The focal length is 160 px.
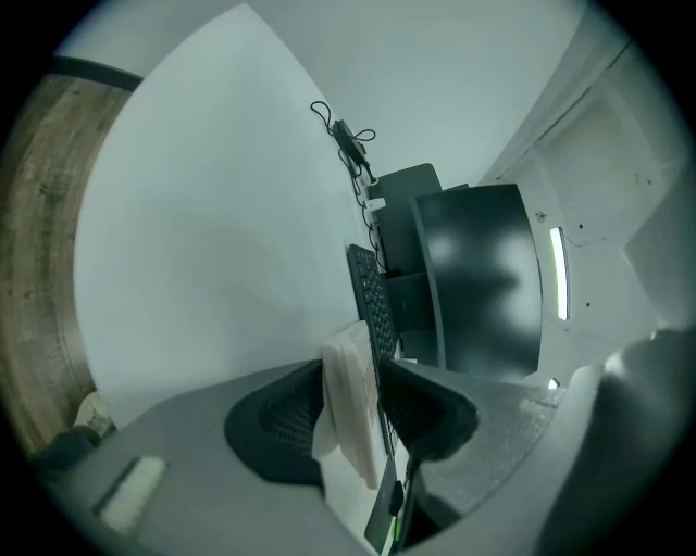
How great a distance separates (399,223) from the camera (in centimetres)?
48.7

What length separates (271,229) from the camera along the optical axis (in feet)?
0.329

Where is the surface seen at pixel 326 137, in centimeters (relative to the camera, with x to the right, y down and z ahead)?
(-4.2, -26.4, 25.0)

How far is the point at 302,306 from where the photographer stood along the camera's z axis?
116mm

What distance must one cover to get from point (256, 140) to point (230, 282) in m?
0.109

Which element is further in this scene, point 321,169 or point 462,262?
point 462,262

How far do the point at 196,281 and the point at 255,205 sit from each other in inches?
2.32

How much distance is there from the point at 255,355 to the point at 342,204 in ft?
0.792

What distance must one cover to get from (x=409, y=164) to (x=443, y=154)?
1.311 ft

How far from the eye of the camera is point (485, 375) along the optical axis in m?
0.304

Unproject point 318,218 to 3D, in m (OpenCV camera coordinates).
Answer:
(-0.033, -0.062, 0.165)

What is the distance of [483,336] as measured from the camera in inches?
12.04

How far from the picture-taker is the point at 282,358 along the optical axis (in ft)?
0.286

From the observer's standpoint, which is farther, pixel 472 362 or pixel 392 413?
pixel 472 362

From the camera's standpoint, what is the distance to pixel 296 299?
0.365 feet

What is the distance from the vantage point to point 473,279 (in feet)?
1.023

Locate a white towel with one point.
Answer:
(351, 402)

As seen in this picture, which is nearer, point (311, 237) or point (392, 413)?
point (392, 413)
